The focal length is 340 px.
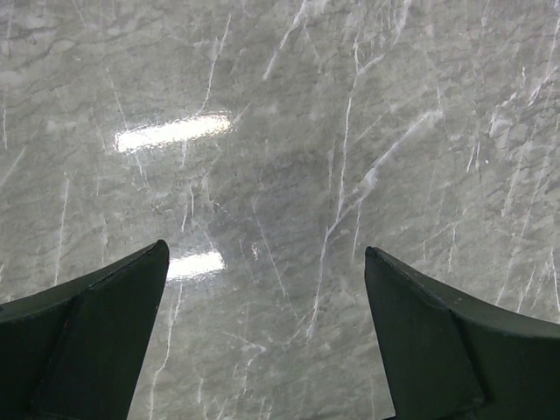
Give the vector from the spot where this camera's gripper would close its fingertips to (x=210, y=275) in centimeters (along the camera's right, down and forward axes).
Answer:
(-5.7, 4.0, 16.5)

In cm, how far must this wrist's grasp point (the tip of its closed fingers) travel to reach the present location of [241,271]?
17.5

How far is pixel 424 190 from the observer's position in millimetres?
329

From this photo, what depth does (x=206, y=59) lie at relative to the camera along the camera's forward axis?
283 millimetres

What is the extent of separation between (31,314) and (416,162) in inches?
12.56

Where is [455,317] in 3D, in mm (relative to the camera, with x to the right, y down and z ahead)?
(40, 24, 76)

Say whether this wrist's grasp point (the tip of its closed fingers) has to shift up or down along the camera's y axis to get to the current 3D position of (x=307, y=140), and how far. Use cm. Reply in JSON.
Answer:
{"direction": "up", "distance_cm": 8.2}

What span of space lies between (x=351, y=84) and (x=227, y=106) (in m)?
0.111

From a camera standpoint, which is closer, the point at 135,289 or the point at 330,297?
the point at 135,289

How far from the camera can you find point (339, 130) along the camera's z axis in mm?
308

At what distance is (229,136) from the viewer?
29.6cm

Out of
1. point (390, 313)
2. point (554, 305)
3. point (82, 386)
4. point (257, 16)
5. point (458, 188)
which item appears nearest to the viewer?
point (82, 386)

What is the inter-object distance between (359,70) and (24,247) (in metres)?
0.327

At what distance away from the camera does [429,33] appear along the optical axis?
0.305 m

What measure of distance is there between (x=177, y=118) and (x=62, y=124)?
9.2 centimetres

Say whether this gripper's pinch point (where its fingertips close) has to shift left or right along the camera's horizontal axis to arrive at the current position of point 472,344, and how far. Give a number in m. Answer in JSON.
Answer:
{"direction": "right", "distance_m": 0.044}

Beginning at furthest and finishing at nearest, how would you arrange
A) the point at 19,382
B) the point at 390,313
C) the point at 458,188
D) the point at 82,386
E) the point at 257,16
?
1. the point at 458,188
2. the point at 257,16
3. the point at 390,313
4. the point at 82,386
5. the point at 19,382

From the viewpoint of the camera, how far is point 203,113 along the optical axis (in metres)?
0.290

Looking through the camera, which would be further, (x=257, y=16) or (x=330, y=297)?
(x=330, y=297)

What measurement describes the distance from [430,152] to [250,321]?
0.772 feet

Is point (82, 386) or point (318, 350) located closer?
point (82, 386)

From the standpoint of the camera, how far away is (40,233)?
28.8 centimetres

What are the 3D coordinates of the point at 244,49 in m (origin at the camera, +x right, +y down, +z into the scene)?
(-0.029, -0.137, 0.286)

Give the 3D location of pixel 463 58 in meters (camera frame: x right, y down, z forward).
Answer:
(0.170, -0.142, 0.313)

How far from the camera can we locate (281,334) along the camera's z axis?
334 mm

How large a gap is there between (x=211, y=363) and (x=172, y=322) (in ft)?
0.185

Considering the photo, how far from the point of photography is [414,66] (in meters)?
0.308
